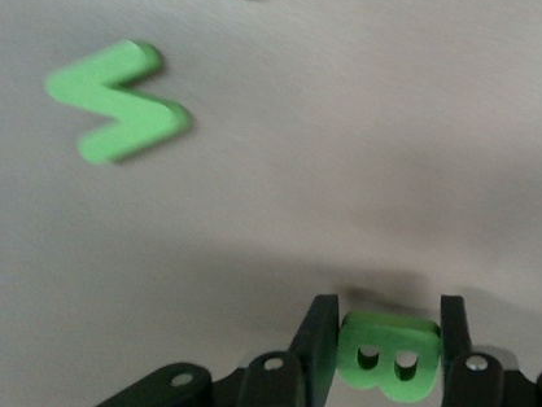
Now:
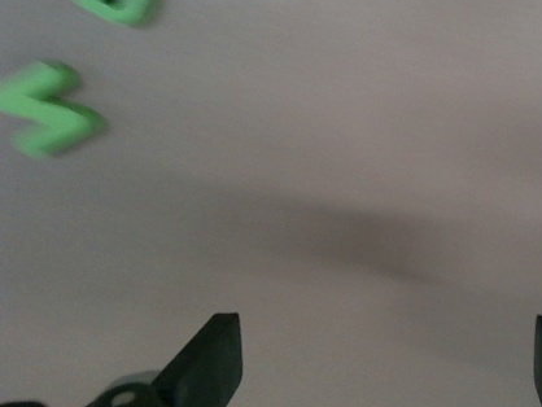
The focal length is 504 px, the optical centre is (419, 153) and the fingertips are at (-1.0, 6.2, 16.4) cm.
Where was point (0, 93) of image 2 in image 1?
[70, 83]
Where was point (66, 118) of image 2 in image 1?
[151, 114]
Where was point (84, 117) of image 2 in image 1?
[173, 113]
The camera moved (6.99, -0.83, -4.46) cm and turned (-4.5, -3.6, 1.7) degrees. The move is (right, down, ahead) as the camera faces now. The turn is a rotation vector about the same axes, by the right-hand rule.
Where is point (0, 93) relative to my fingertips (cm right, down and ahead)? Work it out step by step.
Match in image 1: (70, 83)
Lens distortion: small
Without the rotation = (70, 83) rotated by (4.5, 3.6, -1.7) degrees = (108, 56)
Parallax in x = 108 - 0 = 108 px
Pixels from centre = 108 - 419 = -311 px
Depth = (focal length * move right - pixels from centre * move ahead) / parallax = (504 * 6.99 - (-311) * (-4.46)) / 108 = (3522.96 - 1387.06) / 108 = 2135.9 / 108 = 19.8 cm
Right of the camera = (x - centre x) * depth / focal length = (0 - 419) * 19.8 / 504 = -16.5 cm
Down from the camera = (y - centre y) * depth / focal length = (93 - 153) * 19.8 / 504 = -2.4 cm
From the fingertips = (right, down, depth) - fingertips = (-16.5, -2.4, 19.8) - (-1.0, 6.2, 16.4) = (-15.5, -8.6, 3.4) cm
Is that point where the fingertips would close? no
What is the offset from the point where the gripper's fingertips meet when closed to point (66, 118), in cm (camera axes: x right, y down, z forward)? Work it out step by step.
Match in image 1: (151, 114)
Lens distortion: small
Without the rotation = (151, 114) rotated by (4.5, 3.6, -1.7) degrees = (187, 83)
Parallax in x = 187 - 66 = 121 px
Pixels from centre = 187 - 419 = -232 px
Depth = (focal length * move right - pixels from centre * move ahead) / parallax = (504 * 6.99 - (-232) * (-4.46)) / 121 = (3522.96 - 1034.72) / 121 = 2488.24 / 121 = 20.6 cm
Right of the camera ≈ -14.6 cm
Down from the camera ≈ -1.4 cm
From the fingertips = (right, down, depth) - fingertips = (-14.6, -1.4, 20.6) - (-1.0, 6.2, 16.4) = (-13.6, -7.6, 4.2) cm
Is that point where the fingertips would close? no
